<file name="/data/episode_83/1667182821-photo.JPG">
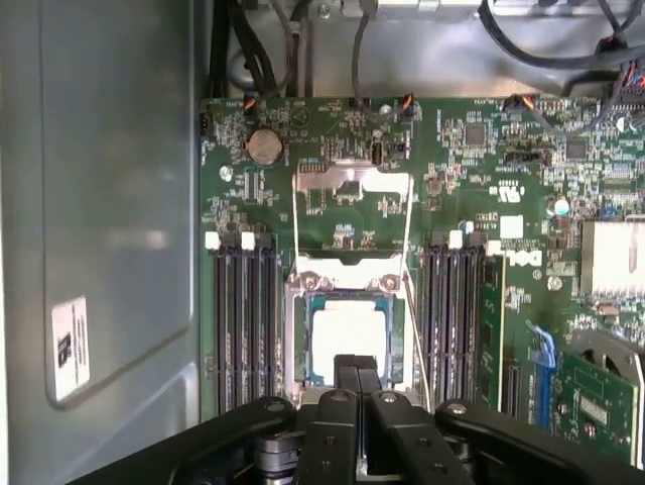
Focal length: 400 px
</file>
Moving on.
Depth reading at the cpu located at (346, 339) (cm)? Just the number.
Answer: 22.9
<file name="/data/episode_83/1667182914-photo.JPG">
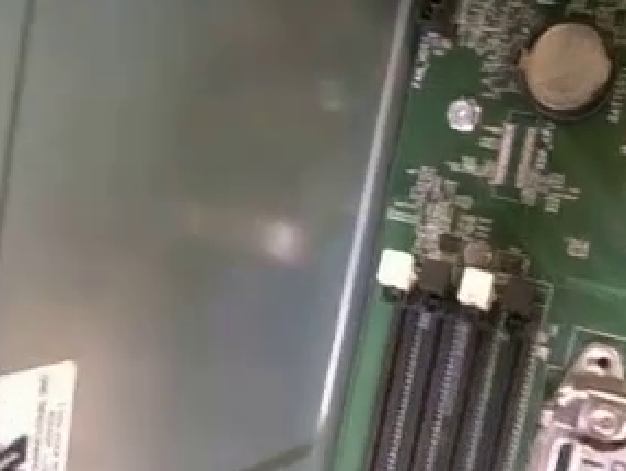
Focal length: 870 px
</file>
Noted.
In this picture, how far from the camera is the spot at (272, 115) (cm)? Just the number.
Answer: 17.5
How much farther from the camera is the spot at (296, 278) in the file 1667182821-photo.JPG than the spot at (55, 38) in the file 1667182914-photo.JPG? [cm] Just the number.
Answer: 11.3
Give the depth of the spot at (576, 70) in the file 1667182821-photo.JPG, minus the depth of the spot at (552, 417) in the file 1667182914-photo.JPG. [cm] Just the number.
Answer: 3.9
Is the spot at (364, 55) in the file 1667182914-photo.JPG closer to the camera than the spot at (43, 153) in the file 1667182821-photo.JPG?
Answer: no
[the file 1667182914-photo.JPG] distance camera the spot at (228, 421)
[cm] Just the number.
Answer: 18.3
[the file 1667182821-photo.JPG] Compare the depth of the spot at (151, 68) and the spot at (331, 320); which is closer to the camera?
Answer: spot at (151, 68)
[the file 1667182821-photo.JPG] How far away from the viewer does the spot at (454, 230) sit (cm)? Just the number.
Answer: 23.2
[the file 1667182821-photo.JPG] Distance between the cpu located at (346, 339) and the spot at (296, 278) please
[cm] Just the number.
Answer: 4.6
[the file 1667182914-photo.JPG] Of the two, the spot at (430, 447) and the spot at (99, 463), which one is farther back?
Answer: spot at (430, 447)
